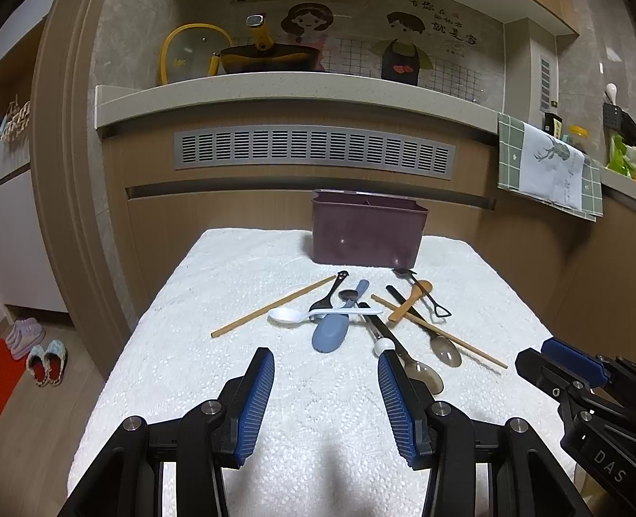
Operator: How much more depth does pixel [379, 184] have than pixel [292, 430]? Roughly is fine.
Robot: 0.36 m
Operator: Work out how far pixel [165, 239] is from the camera's viewpoint. Roughly is fine.
Robot: 0.57 m
Operator: What's the distance to pixel [487, 430] from the camera position? Roughly is fine.
Robot: 0.06 m
Operator: Could you check if pixel [333, 255] is closer to the camera than 1 m?
Robot: yes
Operator: Need depth of pixel [103, 252] from the camera. Roughly is fine.
Robot: 0.50 m
Operator: From the camera, how far is pixel [348, 194]? Roughly is fine.
Robot: 0.48 m
